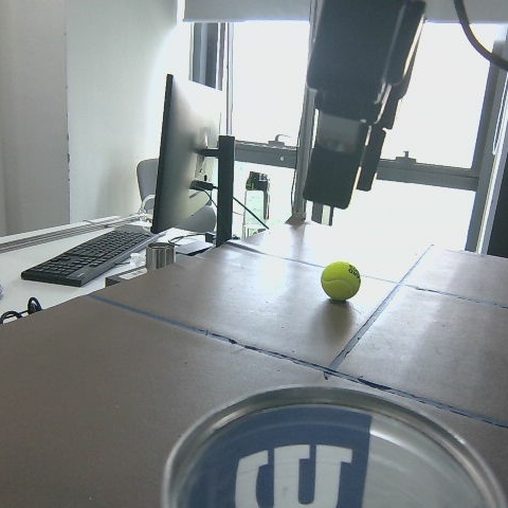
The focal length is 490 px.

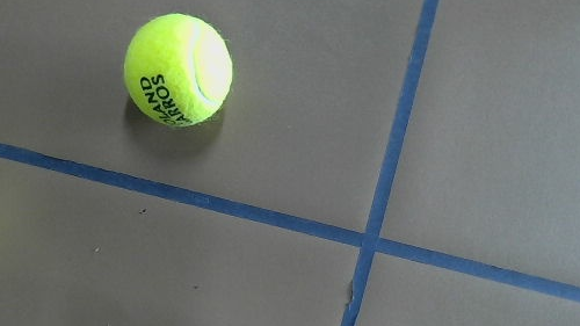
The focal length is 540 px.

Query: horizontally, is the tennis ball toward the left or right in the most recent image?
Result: left
